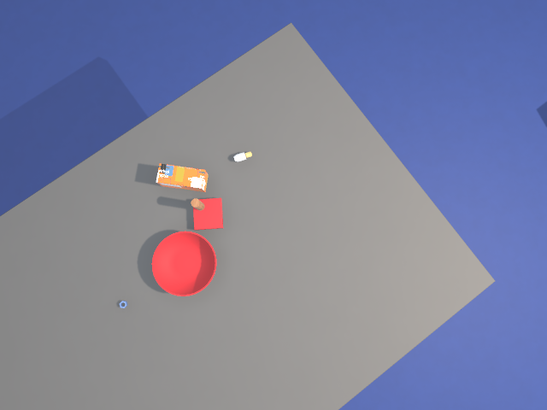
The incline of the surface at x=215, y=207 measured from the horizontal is 0 degrees.
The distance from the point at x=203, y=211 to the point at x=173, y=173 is 94 mm.
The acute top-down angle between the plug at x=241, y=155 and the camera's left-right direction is 18 degrees.
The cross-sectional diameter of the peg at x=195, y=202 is 17 mm.
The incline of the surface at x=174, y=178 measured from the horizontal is 0 degrees.
